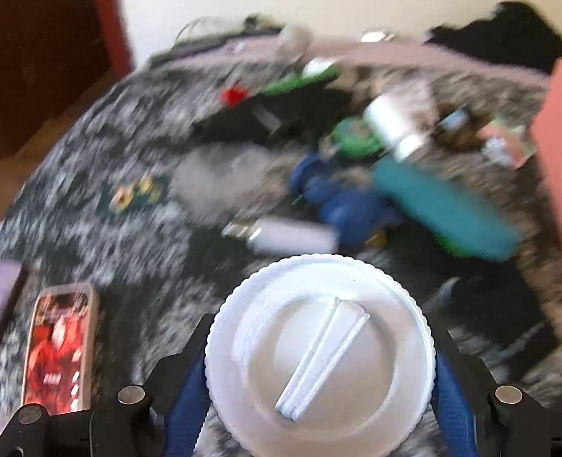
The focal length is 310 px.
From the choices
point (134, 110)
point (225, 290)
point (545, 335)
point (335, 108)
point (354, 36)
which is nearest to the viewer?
point (545, 335)

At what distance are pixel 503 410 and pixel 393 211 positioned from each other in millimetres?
240

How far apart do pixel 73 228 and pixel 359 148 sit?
1.148 ft

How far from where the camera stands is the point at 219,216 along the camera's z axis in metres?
0.340

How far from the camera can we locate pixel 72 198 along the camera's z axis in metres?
0.386

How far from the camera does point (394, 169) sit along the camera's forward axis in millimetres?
297

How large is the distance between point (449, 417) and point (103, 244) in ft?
1.145

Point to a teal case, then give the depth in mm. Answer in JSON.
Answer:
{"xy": [445, 213], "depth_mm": 262}

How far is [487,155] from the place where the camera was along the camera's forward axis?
352 millimetres

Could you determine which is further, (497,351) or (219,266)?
(219,266)

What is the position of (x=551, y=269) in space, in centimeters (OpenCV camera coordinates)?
(26.5, 4.4, 25.5)

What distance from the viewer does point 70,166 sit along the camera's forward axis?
43.4 cm

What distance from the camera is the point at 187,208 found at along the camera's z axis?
1.149 ft

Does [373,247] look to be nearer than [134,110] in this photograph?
Yes

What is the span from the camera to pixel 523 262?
268mm

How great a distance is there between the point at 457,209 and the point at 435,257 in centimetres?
4.5

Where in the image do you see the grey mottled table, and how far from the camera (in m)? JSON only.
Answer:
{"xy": [164, 262], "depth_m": 0.307}

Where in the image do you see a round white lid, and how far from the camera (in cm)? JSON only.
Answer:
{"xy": [319, 363], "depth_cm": 8.3}

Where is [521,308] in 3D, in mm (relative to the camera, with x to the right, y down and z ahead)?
(181, 64, 206)

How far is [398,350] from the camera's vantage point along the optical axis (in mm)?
84

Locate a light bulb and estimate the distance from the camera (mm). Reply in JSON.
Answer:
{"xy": [283, 235], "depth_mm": 289}

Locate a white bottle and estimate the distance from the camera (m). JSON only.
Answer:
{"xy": [394, 121], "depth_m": 0.361}
